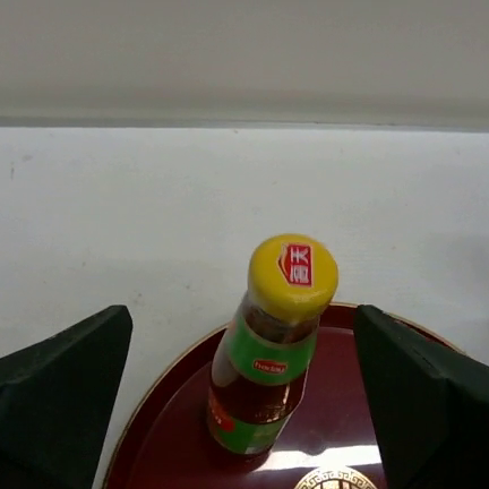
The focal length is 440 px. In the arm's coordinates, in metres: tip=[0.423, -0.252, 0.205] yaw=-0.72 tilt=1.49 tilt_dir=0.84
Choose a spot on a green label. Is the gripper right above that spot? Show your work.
Green label: pixel (266, 362)
Going straight down, the gripper lands at: (226, 397)
Error right in the picture ≈ 0.014 m
Error up in the picture ≈ 0.001 m
Picture right, in the arm's axes = (cos(yaw), sin(yaw)) = (cos(-0.72), sin(-0.72)) = (0.752, -0.659)
Picture up, in the arm's axes = (-sin(yaw), cos(yaw)) = (0.659, 0.752)
Move = error right × picture right + error up × picture up = 0.014 × (0.752, -0.659) + 0.001 × (0.659, 0.752) = (0.011, -0.008) m
Goal = tip + move = (0.423, -0.252) + (0.011, -0.008) = (0.434, -0.260) m
Length of the move = √(0.011² + (-0.008)²) = 0.014 m
Lined up (within 0.02 m)? 0.014 < 0.02, so yes
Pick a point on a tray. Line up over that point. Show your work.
Tray: pixel (170, 478)
Going straight down, the gripper lands at: (226, 397)
Error right in the picture ≈ -0.032 m
Error up in the picture ≈ -0.021 m
Picture right, in the arm's axes = (cos(yaw), sin(yaw)) = (cos(-0.72), sin(-0.72)) = (0.752, -0.659)
Picture up, in the arm's axes = (-sin(yaw), cos(yaw)) = (0.659, 0.752)
Move = error right × picture right + error up × picture up = -0.032 × (0.752, -0.659) + (-0.021) × (0.659, 0.752) = (-0.038, 0.005) m
Goal = tip + move = (0.423, -0.252) + (-0.038, 0.005) = (0.385, -0.247) m
Length of the move = √((-0.038)² + 0.005²) = 0.038 m
Already lined up (within 0.02 m)? 0.038 ≥ 0.02, so no
